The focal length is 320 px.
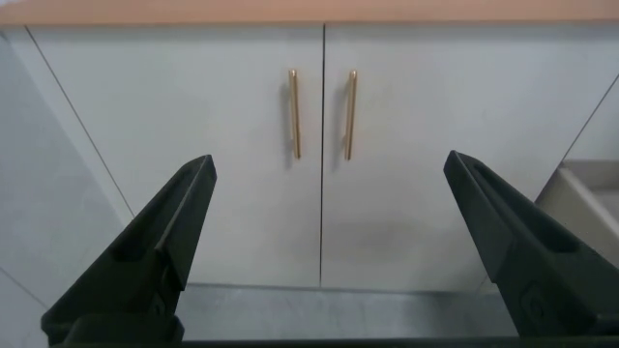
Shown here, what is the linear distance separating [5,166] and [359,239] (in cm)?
60.9

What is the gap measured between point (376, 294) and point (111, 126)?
0.82 metres

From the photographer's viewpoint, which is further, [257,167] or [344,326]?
[344,326]

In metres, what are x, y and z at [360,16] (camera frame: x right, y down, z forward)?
(0.061, -0.187, 0.367)

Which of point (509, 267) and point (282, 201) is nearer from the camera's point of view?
point (509, 267)

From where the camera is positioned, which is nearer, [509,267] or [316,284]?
[509,267]

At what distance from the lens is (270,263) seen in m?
0.77

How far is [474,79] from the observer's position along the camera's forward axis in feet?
1.39

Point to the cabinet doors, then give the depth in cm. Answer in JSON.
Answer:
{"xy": [314, 193], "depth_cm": 59.2}

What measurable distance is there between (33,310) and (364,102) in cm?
60.0

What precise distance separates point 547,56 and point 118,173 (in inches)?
27.55

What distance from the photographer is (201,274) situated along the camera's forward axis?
2.672 ft

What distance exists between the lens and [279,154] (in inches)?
20.85

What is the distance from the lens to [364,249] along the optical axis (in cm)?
71.3

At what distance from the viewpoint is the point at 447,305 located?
92.2 cm

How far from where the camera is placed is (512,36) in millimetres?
381

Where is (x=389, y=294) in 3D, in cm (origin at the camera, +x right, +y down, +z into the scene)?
(24.8, 36.0, 95.1)

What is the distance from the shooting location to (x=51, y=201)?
0.51m
